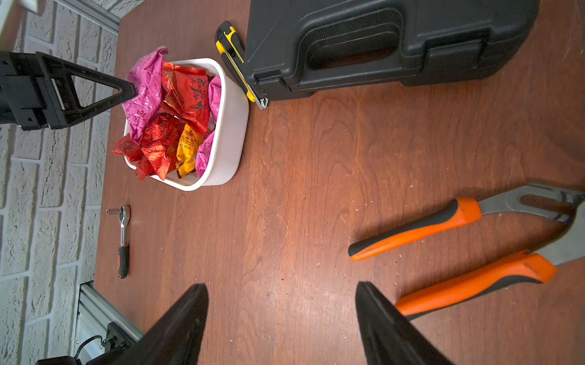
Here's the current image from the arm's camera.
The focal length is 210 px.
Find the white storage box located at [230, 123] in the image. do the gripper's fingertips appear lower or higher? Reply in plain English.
In the image, the gripper's fingertips appear lower than the white storage box located at [230, 123].
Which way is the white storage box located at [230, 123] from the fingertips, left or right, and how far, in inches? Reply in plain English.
Lining my fingers up with the white storage box located at [230, 123] takes a sideways move of 2.7 in to the left.
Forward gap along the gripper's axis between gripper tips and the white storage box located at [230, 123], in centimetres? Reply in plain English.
Projected onto the approach axis, the distance from the fingertips to the white storage box located at [230, 123] comes to 19.7 cm.
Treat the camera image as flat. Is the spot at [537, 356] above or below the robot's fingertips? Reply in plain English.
In the camera image, the spot at [537, 356] is below the robot's fingertips.
